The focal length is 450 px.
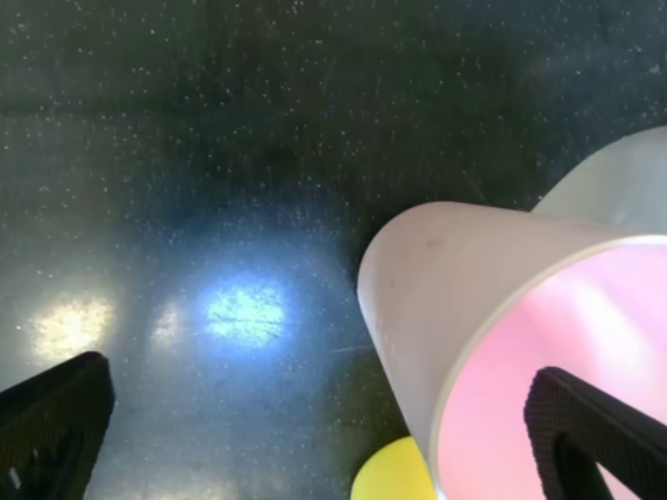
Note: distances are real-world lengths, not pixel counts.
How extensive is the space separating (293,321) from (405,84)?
0.296ft

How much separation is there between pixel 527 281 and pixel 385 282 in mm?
51

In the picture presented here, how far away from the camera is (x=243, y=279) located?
153mm

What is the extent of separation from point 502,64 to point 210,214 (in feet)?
0.368

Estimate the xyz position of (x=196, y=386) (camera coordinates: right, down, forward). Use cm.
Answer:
(-5.0, 4.9, 15.9)

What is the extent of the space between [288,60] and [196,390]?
11.7 centimetres

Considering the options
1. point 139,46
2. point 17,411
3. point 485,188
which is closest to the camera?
point 17,411

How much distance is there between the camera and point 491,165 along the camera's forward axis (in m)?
0.170

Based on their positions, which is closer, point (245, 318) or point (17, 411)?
point (17, 411)

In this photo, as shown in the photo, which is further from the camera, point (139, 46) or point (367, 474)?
point (367, 474)

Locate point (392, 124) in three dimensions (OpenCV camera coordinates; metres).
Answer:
(0.020, -0.043, 0.154)

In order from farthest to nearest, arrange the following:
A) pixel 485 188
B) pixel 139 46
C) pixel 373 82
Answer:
1. pixel 485 188
2. pixel 373 82
3. pixel 139 46

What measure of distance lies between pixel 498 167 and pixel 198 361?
0.130 metres

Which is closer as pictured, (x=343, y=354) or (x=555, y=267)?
(x=555, y=267)

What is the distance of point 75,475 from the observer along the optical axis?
89mm

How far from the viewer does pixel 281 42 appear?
13.7cm

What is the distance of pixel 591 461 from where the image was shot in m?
0.071

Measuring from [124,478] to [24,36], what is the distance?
151 millimetres

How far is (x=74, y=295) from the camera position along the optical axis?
0.452 ft

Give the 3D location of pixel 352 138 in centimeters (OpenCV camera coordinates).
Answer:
(0.6, -3.7, 15.1)

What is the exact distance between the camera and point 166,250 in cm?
14.3

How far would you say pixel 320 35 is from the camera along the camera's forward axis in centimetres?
13.9

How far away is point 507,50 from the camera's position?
15.9cm
